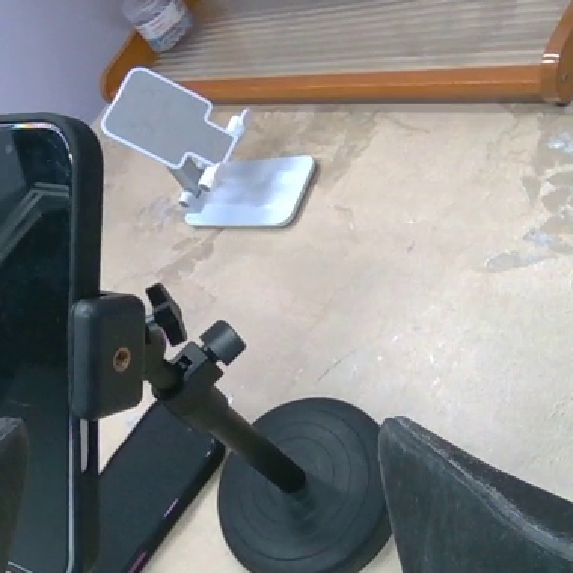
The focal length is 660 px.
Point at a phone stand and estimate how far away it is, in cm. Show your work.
Pixel: (243, 193)
Endpoints: (110, 104), (298, 213)
Apparent size = √((298 − 110)² + (213 − 104)²) = 217 px
Physical size ≈ 16.1 cm
Depth = focal length × physical size / apparent size = 660 × 16.1 / 217 = 49.0 cm
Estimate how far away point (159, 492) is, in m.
0.432
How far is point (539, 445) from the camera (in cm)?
32.7
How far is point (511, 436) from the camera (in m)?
0.336
